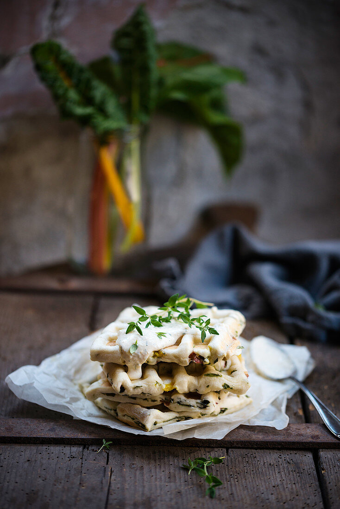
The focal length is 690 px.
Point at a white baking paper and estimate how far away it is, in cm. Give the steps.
Location: (79, 369)
Edges: (8, 385), (285, 402)
Span in pixels = √((285 − 8)² + (402 − 385)²) = 278 px
Actual span ≈ 22.0 cm
Depth = focal length × actual span / span in pixels = 690 × 22.0 / 278 = 54.6 cm
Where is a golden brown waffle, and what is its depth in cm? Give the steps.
Location: (155, 400)
Edges: (84, 391), (231, 394)
Span in pixels = √((231 − 84)² + (394 − 391)²) = 147 px
Actual span ≈ 10.8 cm
Depth = focal length × actual span / span in pixels = 690 × 10.8 / 147 = 50.7 cm
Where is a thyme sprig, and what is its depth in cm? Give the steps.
Location: (175, 312)
Edges: (128, 322), (213, 304)
Span in pixels = √((213 − 128)² + (322 − 304)²) = 87 px
Actual span ≈ 6.8 cm
Depth = focal length × actual span / span in pixels = 690 × 6.8 / 87 = 53.9 cm
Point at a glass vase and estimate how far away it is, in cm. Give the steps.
Location: (107, 204)
Edges: (97, 275), (115, 136)
Span in pixels = √((115 − 97)² + (275 − 136)²) = 140 px
Actual span ≈ 16.1 cm
Depth = focal length × actual span / span in pixels = 690 × 16.1 / 140 = 79.4 cm
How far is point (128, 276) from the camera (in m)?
0.821
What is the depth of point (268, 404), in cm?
54.8
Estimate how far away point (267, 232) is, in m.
1.054
